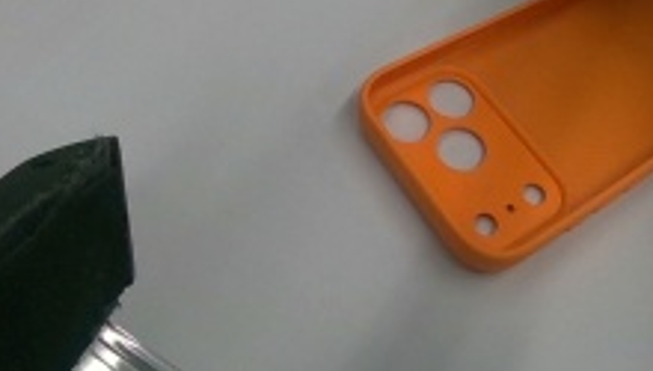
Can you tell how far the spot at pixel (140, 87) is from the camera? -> Depth: 0.222 meters.
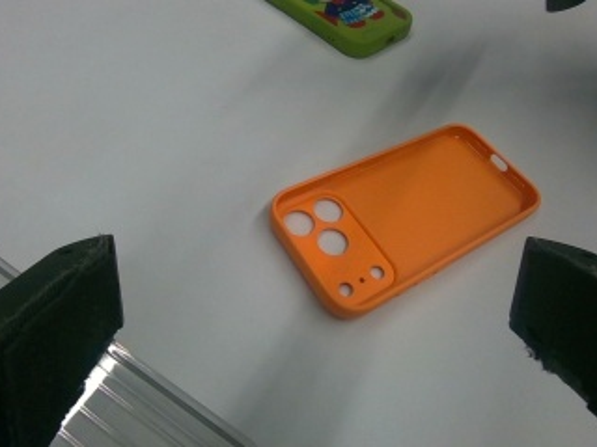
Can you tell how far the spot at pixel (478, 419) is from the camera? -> Depth: 0.179 meters.
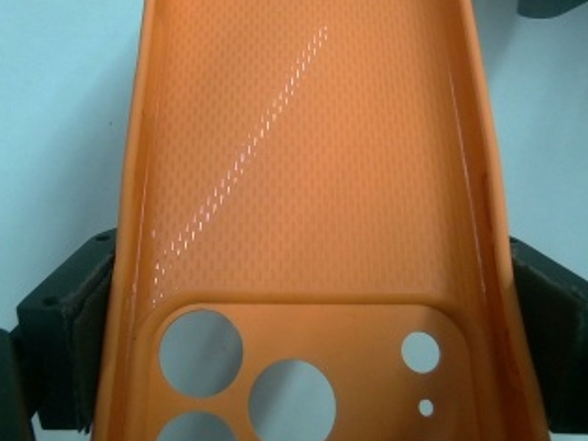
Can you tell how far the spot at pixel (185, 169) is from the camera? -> Depth: 0.083 meters.
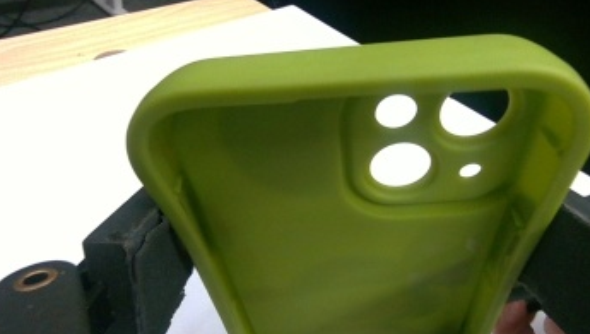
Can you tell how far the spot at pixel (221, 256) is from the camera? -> Depth: 0.087 meters.
